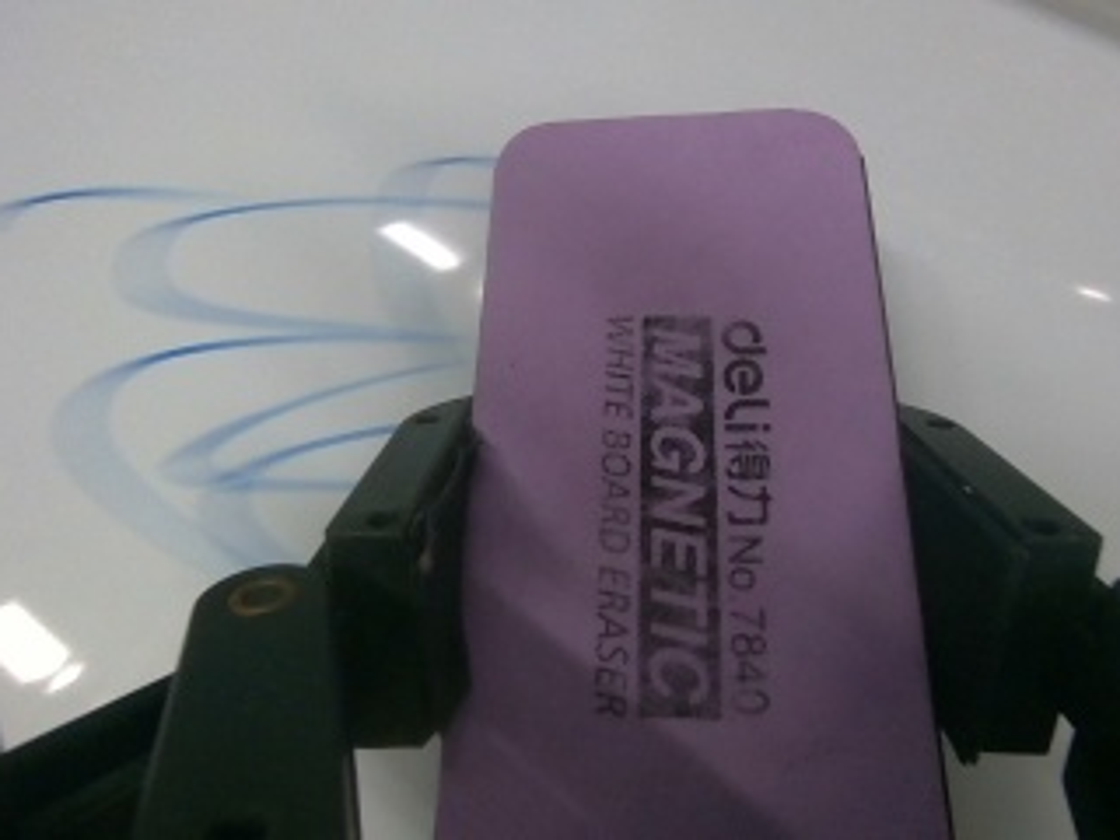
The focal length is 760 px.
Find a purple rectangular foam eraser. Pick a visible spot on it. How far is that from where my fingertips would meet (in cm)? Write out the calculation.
Where the fingertips would meet: at (657, 463), depth ≈ 11.2 cm
Purple rectangular foam eraser: at (698, 701), depth ≈ 7.0 cm
Forward = object depth − fingertip depth = 7.0 − 11.2 = -4.2 cm
Right of the fingertips ≈ 0.1 cm
Down from the fingertips ≈ 2.0 cm
Total distance = √(forward² + right² + down²) = √((-4.2)² + 0.1² + 2.0²) = 4.7 cm
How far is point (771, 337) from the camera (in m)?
0.081
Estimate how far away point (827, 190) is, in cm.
8.7
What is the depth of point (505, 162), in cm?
9.3
